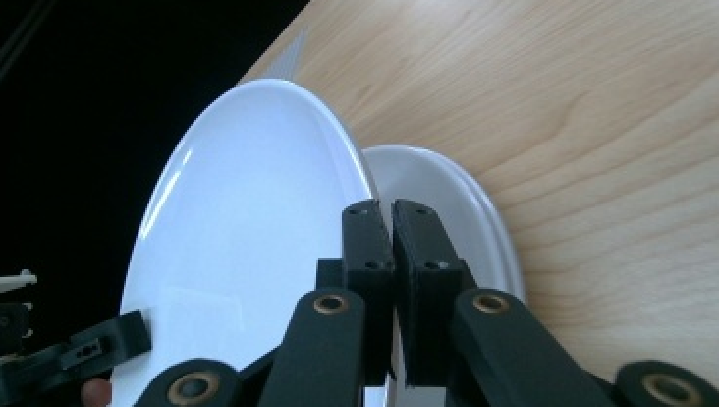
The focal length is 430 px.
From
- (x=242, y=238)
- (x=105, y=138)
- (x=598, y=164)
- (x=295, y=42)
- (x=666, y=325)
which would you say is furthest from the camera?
(x=105, y=138)

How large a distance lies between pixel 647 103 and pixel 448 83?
4.13 inches

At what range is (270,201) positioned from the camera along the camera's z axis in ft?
0.606

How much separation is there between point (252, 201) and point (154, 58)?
1.361 m

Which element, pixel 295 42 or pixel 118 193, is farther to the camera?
pixel 118 193

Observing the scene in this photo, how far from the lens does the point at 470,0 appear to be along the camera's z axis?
0.803 feet

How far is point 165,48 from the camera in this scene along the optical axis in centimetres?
135.0

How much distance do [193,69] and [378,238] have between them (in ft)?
4.930

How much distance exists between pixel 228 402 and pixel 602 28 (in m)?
0.182

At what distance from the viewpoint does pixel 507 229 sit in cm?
16.0

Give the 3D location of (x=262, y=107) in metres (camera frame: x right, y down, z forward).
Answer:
(-0.042, -0.042, 0.185)

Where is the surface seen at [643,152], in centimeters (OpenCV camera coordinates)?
(8.8, -1.6, 13.3)

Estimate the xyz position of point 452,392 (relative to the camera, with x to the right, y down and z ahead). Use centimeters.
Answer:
(1.6, 3.2, 7.2)

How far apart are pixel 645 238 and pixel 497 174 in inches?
2.47

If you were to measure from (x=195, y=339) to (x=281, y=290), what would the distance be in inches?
2.71

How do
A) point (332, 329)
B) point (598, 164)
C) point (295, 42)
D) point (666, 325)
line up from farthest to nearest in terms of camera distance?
point (295, 42) → point (598, 164) → point (666, 325) → point (332, 329)

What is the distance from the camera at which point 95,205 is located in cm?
122.8

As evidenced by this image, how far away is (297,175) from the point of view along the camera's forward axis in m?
0.173

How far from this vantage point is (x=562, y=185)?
0.150 meters

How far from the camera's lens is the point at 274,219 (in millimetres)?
182

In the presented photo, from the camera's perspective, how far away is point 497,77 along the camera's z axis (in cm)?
20.0

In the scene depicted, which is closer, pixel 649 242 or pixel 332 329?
pixel 332 329

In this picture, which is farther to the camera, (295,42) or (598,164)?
(295,42)
